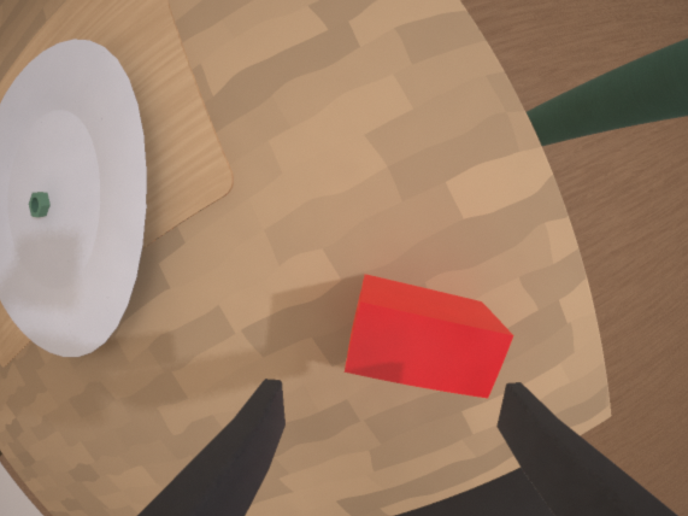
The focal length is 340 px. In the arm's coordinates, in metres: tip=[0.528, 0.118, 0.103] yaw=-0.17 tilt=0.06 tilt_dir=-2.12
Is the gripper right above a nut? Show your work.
Nut: at (42, 204)
Where the gripper would land: (391, 356)
Offset right in the picture ~ -0.220 m
Offset up in the picture ~ 0.066 m
Picture right, in the arm's axes = (cos(yaw), sin(yaw)) = (cos(-0.17), sin(-0.17)) = (0.986, -0.169)
Picture up, in the arm's axes = (-sin(yaw), cos(yaw)) = (0.169, 0.986)
Move = offset right * picture right + offset up * picture up = -0.220 * (0.986, -0.169) + 0.066 * (0.169, 0.986) = (-0.206, 0.102) m
New position = tip + move = (0.528, 0.118) + (-0.206, 0.102) = (0.322, 0.220) m
Distance to move = sqrt((-0.206)**2 + 0.102**2) = 0.230 m
Lined up (within 0.02 m)? 0.230 >= 0.02, so no
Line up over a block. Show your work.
Block: at (425, 339)
Where the gripper would land: (391, 356)
Offset right in the picture ~ 0.013 m
Offset up in the picture ~ 0.008 m
Picture right, in the arm's axes = (cos(yaw), sin(yaw)) = (cos(-0.17), sin(-0.17)) = (0.986, -0.169)
Picture up, in the arm's axes = (-sin(yaw), cos(yaw)) = (0.169, 0.986)
Move = offset right * picture right + offset up * picture up = 0.013 * (0.986, -0.169) + 0.008 * (0.169, 0.986) = (0.014, 0.006) m
New position = tip + move = (0.528, 0.118) + (0.014, 0.006) = (0.542, 0.124) m
Distance to move = sqrt(0.014**2 + 0.006**2) = 0.015 m
Lined up before the move (within 0.02 m)? 0.015 < 0.02, so yes
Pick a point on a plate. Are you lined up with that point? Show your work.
Plate: at (86, 187)
Where the gripper would land: (391, 356)
Offset right in the picture ~ -0.180 m
Offset up in the picture ~ 0.072 m
Picture right, in the arm's axes = (cos(yaw), sin(yaw)) = (cos(-0.17), sin(-0.17)) = (0.986, -0.169)
Picture up, in the arm's axes = (-sin(yaw), cos(yaw)) = (0.169, 0.986)
Move = offset right * picture right + offset up * picture up = -0.180 * (0.986, -0.169) + 0.072 * (0.169, 0.986) = (-0.165, 0.101) m
New position = tip + move = (0.528, 0.118) + (-0.165, 0.101) = (0.363, 0.219) m
Distance to move = sqrt((-0.165)**2 + 0.101**2) = 0.193 m
Lined up (within 0.02 m)? 0.193 >= 0.02, so no
